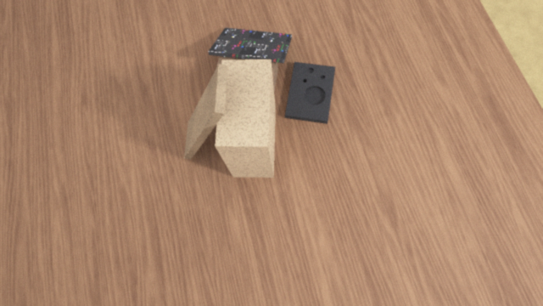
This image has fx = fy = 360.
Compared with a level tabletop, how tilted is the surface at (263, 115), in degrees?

0 degrees.

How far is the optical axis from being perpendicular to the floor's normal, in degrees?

71 degrees.

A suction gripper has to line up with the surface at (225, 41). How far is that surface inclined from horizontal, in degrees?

31 degrees.

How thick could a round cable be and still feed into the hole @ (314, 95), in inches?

1.2 inches.

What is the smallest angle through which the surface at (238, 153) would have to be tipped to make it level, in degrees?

90 degrees.

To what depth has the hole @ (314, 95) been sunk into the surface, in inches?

0.2 inches.

